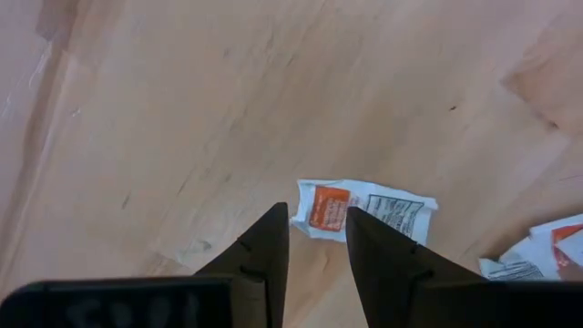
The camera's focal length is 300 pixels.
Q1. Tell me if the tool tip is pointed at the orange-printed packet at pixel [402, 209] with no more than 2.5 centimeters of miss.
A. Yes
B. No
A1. B.

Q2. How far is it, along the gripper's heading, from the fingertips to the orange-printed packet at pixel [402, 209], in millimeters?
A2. 21 millimeters.

